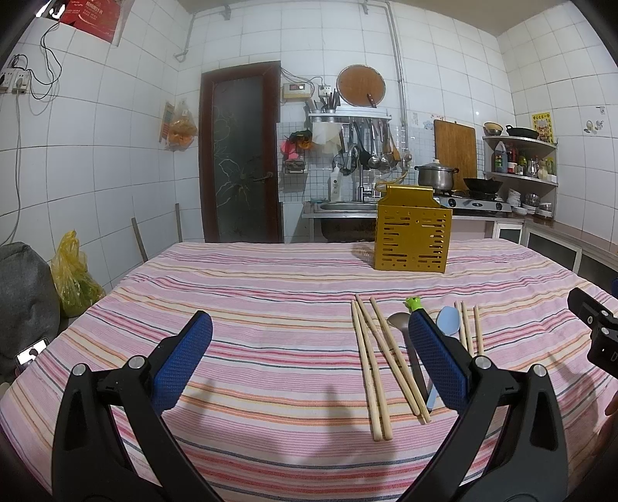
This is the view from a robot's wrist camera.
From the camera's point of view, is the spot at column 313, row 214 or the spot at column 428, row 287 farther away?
The spot at column 313, row 214

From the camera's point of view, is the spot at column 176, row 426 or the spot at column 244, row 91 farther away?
The spot at column 244, row 91

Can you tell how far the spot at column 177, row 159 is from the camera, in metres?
1.64m

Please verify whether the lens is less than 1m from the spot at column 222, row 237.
No

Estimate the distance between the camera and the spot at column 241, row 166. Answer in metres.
1.68m

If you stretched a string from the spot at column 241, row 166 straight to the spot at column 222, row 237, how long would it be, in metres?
0.59m

